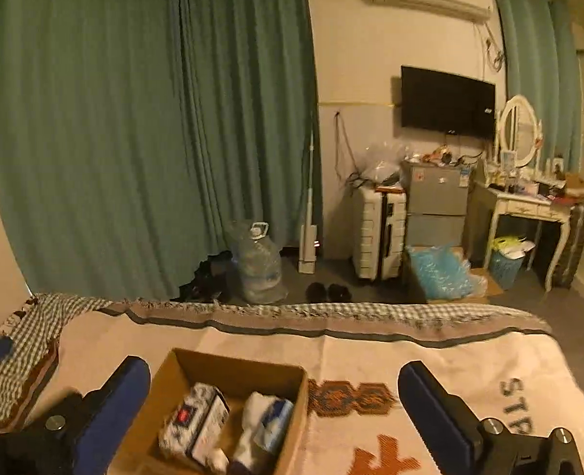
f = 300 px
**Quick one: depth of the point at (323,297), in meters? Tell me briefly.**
The point at (323,297) sits 1.81 m from the camera.

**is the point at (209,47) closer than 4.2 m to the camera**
yes

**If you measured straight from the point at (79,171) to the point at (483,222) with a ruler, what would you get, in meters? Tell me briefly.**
Taking depth into account, the point at (79,171) and the point at (483,222) are 2.32 m apart.

